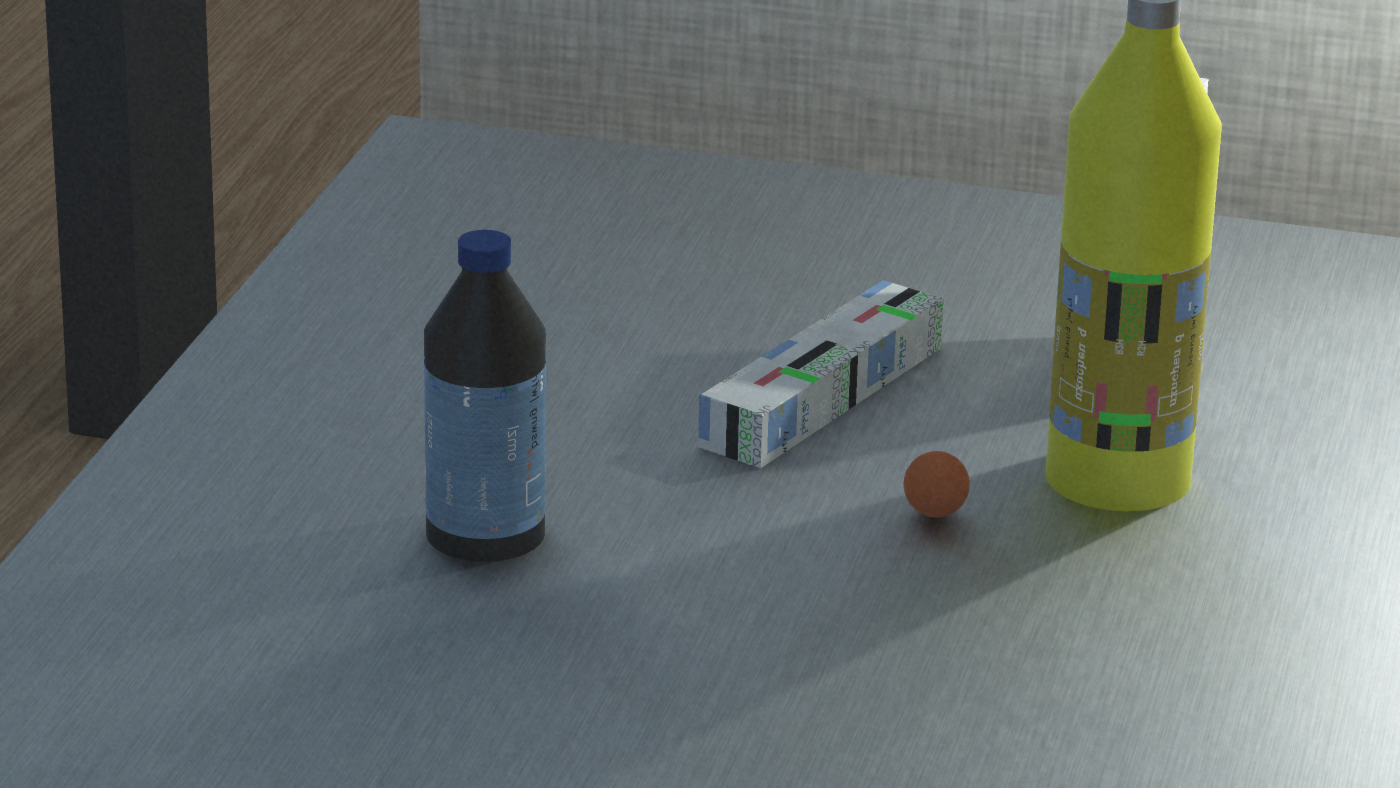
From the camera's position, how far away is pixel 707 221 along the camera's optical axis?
2744 mm

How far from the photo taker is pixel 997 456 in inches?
96.05

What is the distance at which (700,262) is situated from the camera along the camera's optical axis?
268.3 cm

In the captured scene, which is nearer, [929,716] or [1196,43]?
[929,716]

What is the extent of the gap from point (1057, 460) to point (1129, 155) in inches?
8.32

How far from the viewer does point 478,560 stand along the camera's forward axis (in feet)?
7.573

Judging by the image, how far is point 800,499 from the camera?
7.824 ft

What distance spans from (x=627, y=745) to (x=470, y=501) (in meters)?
0.223

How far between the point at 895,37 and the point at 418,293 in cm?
45.8

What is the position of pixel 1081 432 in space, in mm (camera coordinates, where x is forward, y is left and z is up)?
(2367, -226, -23)

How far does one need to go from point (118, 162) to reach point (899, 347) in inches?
66.12

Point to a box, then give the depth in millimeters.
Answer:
[819, 373], 2454 millimeters

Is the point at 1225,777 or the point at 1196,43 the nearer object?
the point at 1225,777

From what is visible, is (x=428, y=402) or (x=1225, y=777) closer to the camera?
(x=1225, y=777)

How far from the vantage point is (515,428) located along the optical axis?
7.467 ft

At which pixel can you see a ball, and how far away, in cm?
(936, 484), 234.4 cm

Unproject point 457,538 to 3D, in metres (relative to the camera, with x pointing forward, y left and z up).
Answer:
(2.305, 0.140, -0.083)

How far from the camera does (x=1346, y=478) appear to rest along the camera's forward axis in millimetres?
2424

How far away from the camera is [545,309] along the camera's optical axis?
2613 millimetres
